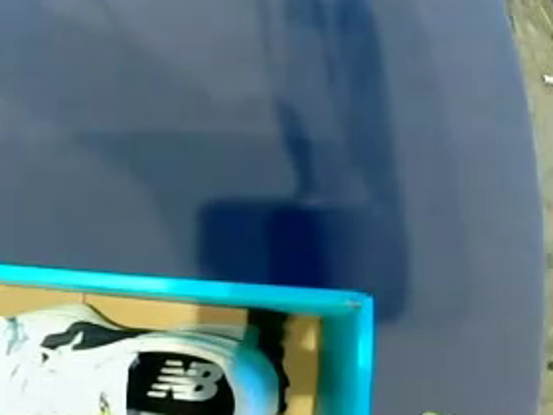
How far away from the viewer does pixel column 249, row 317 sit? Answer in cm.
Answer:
34.4 centimetres.
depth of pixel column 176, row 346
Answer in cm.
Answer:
25.3 centimetres.
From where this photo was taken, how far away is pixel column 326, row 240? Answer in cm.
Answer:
36.7 centimetres.
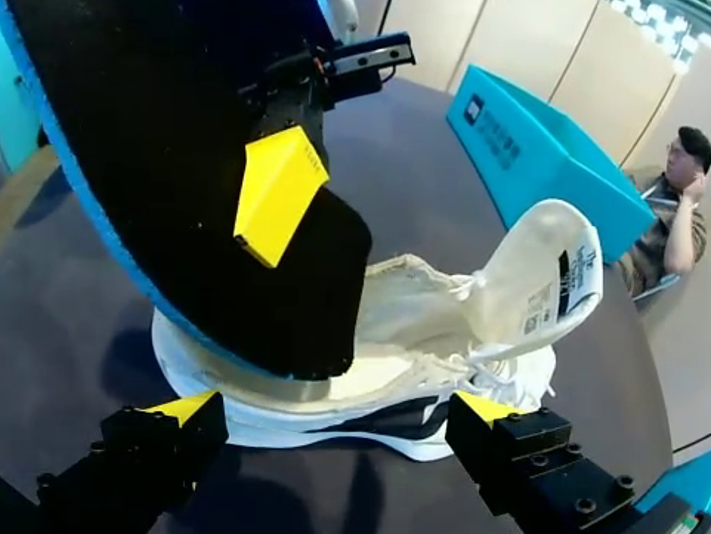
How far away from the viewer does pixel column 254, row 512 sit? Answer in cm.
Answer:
14.3 centimetres.
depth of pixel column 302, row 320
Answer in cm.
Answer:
10.2 centimetres.
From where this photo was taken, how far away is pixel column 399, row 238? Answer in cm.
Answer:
32.5 centimetres.
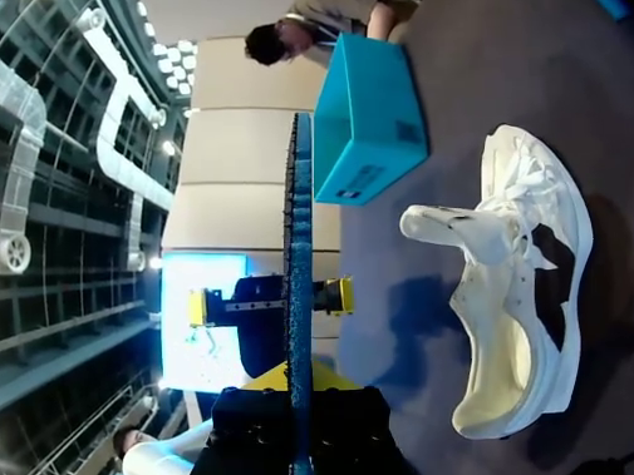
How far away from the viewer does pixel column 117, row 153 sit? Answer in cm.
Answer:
385.4 centimetres.
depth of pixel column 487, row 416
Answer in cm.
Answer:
13.9 centimetres.
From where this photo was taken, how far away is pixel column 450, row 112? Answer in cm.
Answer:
35.0 centimetres.
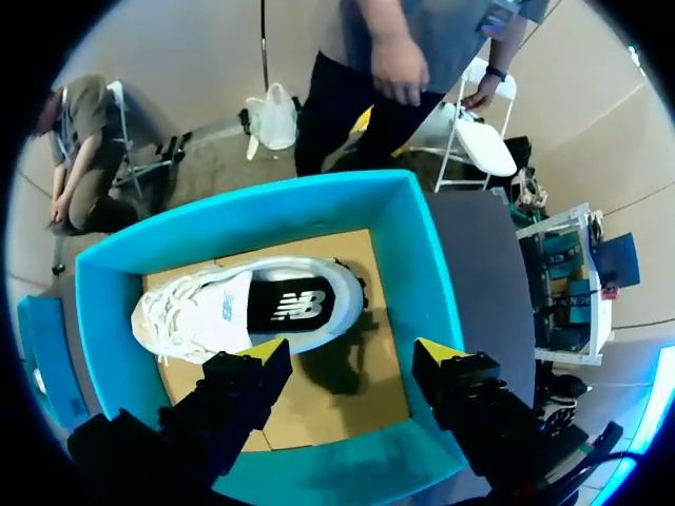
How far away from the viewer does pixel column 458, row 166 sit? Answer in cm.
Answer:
134.7 centimetres.
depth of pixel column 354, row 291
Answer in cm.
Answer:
15.8 centimetres.
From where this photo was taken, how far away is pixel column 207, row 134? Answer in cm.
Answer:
108.2 centimetres.
